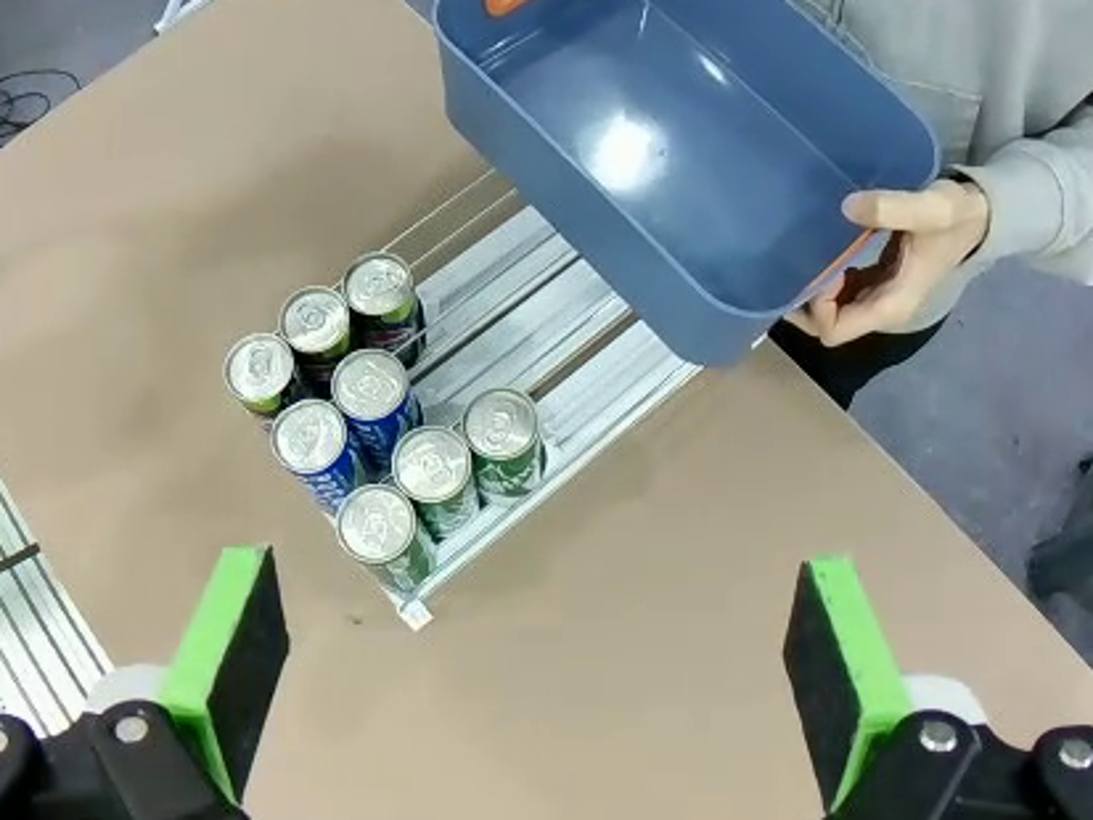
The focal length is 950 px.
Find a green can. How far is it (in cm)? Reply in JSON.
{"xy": [504, 429], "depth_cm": 62.0}
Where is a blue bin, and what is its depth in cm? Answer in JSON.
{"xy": [633, 75], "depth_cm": 66.4}
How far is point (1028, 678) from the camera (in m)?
0.66
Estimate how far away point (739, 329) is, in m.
0.52
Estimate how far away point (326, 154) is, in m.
0.89
